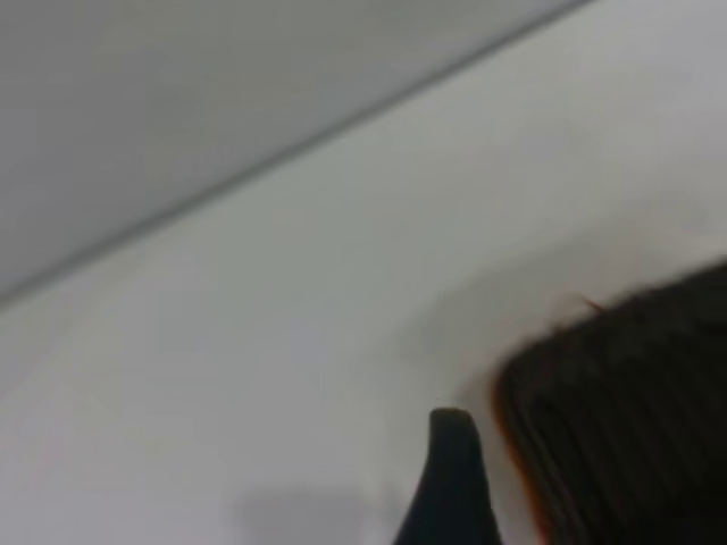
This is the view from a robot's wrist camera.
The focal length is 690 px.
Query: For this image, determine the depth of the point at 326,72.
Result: roughly 23.4in
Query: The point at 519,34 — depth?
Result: roughly 27.8in
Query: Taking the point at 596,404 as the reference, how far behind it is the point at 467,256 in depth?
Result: roughly 4.4in
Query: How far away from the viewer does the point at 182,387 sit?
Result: roughly 23.7in
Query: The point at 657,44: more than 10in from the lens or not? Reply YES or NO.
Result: YES
